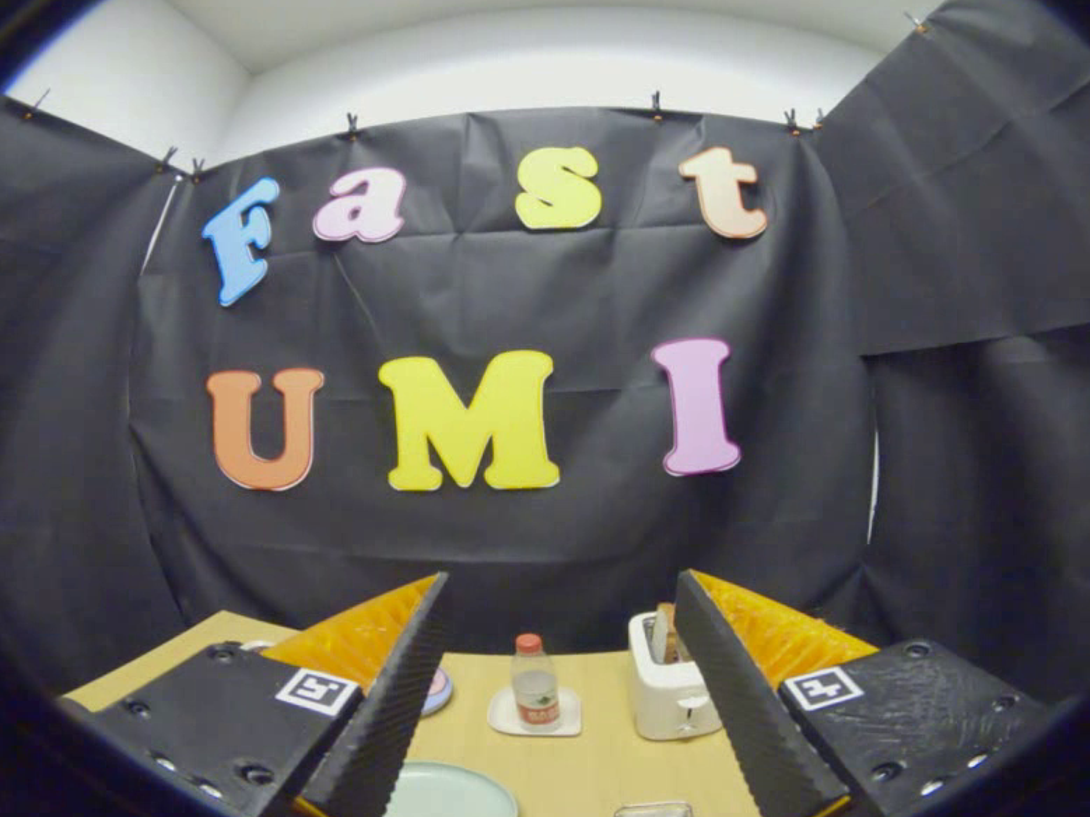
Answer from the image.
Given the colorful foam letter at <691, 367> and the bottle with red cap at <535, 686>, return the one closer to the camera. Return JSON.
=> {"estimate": "bottle with red cap"}
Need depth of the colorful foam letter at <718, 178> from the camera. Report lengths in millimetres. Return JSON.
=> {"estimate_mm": 943}
